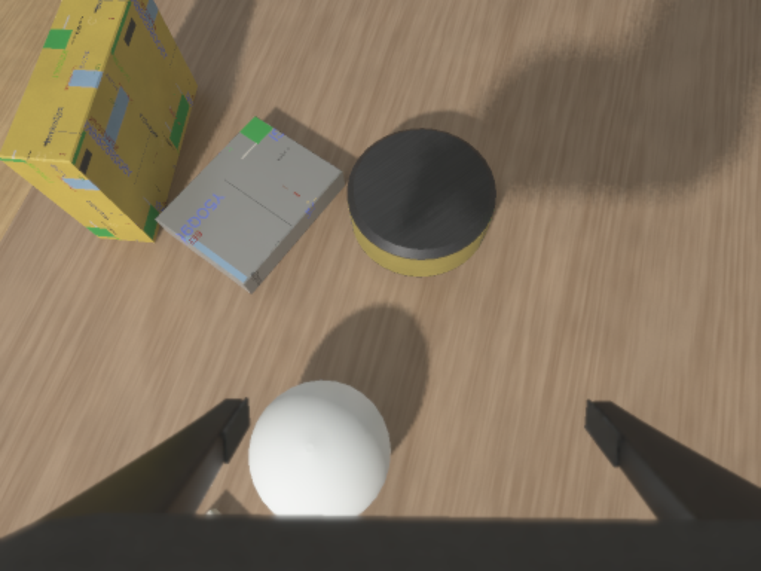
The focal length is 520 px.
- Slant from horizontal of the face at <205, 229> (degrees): 0
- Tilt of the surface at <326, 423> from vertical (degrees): 68
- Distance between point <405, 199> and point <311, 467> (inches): 5.9
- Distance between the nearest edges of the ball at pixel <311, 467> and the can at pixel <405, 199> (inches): 3.0
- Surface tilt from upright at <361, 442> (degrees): 49
